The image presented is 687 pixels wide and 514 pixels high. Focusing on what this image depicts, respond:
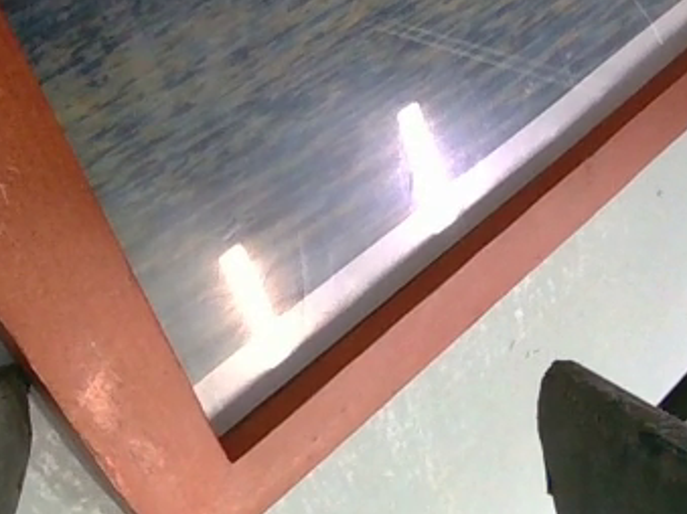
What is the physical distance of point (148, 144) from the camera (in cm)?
13.8

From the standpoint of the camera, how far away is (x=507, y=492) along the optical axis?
31.8cm

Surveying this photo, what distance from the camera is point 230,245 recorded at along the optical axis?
159mm

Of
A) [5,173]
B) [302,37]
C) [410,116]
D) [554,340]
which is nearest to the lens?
[5,173]

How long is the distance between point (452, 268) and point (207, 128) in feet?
0.265

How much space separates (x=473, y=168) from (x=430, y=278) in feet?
0.088

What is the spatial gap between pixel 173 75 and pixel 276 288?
5.2 cm

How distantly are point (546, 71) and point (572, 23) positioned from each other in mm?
12

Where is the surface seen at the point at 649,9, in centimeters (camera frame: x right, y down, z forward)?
(7.7, -6.3, 22.6)

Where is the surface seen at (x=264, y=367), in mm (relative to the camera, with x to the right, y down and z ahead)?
(-17, 23, 179)

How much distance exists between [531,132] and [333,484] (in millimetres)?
104

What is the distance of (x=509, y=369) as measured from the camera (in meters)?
0.275

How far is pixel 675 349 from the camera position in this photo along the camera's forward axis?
0.373m

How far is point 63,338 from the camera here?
127mm

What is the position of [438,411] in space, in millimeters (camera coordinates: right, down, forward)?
(27, 45, 254)

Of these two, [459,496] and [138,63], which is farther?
[459,496]

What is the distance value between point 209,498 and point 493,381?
0.125 metres

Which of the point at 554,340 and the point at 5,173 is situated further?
the point at 554,340

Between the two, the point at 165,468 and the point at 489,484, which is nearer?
the point at 165,468

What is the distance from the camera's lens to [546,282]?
0.266 meters

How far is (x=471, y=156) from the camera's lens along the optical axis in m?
0.198

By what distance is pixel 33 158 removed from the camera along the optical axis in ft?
0.367

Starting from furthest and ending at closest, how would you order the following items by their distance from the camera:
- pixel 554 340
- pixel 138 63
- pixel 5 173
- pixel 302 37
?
pixel 554 340 → pixel 302 37 → pixel 138 63 → pixel 5 173
